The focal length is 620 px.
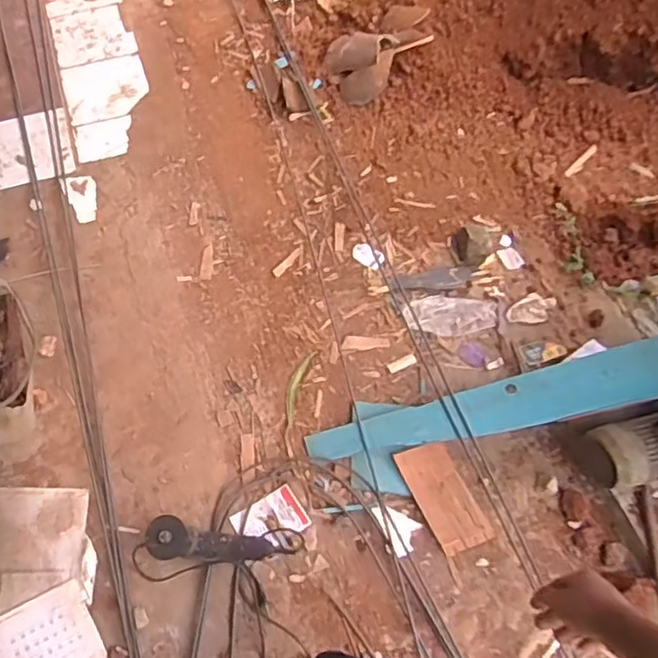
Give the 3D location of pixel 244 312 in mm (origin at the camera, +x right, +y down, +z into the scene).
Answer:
(-256, -47, 1783)

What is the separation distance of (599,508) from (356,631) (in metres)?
0.648

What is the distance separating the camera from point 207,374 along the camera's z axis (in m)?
1.678

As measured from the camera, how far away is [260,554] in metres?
1.397

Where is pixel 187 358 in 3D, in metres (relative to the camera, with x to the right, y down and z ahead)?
(-0.401, 0.082, 1.683)

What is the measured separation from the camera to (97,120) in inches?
79.97

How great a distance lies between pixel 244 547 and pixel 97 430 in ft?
1.611

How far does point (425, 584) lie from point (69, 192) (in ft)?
4.972

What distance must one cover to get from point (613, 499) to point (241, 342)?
964 millimetres

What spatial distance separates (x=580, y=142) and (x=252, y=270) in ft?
3.806

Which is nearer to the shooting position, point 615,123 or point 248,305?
point 248,305

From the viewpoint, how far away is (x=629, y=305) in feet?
6.597

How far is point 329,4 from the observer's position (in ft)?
7.774

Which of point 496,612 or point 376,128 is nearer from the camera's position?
point 496,612

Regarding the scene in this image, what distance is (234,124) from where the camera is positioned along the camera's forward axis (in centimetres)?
211.7

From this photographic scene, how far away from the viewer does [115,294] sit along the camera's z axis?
1.734m

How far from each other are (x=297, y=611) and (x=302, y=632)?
0.045 metres

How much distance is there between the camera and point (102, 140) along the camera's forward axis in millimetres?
2007

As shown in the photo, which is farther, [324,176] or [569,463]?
[324,176]

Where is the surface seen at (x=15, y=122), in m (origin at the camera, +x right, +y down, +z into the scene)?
(-1.050, -0.697, 1.926)

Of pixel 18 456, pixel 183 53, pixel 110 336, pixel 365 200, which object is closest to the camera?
pixel 18 456

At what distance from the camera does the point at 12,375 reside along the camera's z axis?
1.349 meters

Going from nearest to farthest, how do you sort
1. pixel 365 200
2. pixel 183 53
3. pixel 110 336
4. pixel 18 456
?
pixel 18 456 < pixel 110 336 < pixel 365 200 < pixel 183 53
